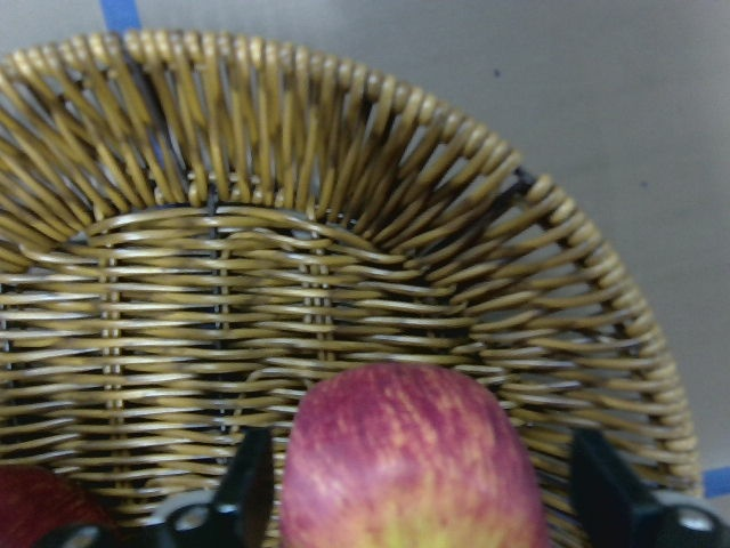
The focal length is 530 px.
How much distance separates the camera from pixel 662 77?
0.15 metres

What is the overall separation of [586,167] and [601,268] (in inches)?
1.61

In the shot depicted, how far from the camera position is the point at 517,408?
15.3cm

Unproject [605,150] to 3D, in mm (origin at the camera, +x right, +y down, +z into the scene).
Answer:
(69, -36, 154)

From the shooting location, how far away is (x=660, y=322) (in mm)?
161

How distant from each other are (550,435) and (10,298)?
0.15 meters

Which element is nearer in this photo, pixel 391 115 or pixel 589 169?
pixel 391 115

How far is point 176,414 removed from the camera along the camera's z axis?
0.15m

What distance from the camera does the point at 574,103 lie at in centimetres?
15.2

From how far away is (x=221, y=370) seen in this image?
15.0cm

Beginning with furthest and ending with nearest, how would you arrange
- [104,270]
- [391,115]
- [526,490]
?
[104,270], [391,115], [526,490]

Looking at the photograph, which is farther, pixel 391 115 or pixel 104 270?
pixel 104 270

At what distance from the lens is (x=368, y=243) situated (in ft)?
0.49

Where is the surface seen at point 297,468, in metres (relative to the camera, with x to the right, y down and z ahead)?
(-0.014, 0.037, 0.100)

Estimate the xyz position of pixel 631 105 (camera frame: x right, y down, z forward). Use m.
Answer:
(0.076, -0.049, 0.153)

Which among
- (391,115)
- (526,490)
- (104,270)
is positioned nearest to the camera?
(526,490)

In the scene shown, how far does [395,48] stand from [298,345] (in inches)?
3.46

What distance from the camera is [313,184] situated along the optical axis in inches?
5.63

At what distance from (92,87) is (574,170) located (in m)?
0.13

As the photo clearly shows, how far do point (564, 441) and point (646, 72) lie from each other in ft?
0.36

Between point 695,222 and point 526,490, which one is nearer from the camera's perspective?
point 526,490

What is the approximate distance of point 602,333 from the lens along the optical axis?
136mm

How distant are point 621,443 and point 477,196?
0.08m
